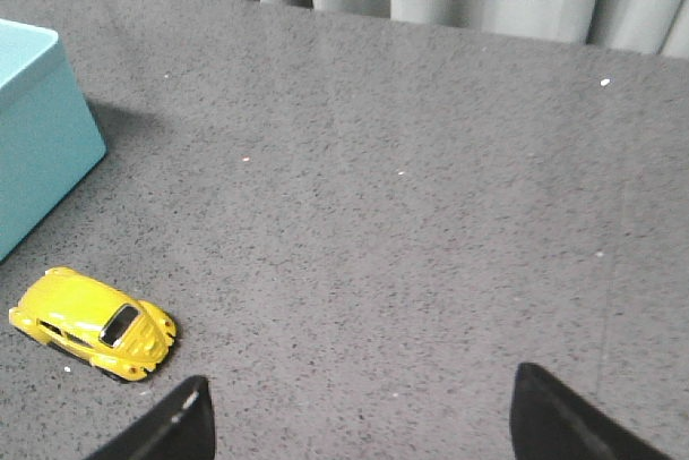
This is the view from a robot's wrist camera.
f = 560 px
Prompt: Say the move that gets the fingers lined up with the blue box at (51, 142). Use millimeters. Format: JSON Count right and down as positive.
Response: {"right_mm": -223, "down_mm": -8}

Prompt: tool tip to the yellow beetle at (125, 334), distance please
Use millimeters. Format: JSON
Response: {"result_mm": 246}

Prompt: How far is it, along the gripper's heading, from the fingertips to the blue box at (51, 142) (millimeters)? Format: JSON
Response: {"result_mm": 302}

